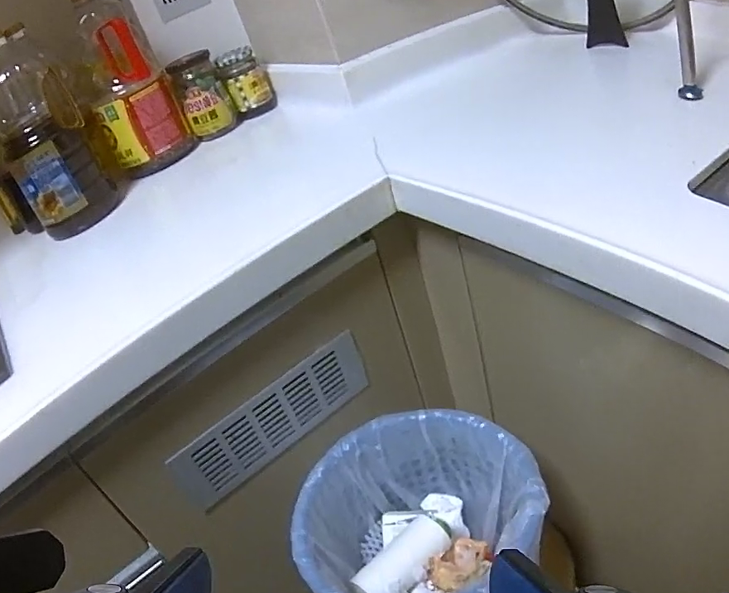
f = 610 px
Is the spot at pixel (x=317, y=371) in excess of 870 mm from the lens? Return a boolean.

False

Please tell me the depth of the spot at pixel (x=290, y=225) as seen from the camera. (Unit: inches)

About 21.3 in.

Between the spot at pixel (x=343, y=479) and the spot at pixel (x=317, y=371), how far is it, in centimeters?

About 12.1 cm.

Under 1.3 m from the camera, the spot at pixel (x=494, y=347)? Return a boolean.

True

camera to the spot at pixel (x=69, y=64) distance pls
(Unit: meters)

About 0.747 m.

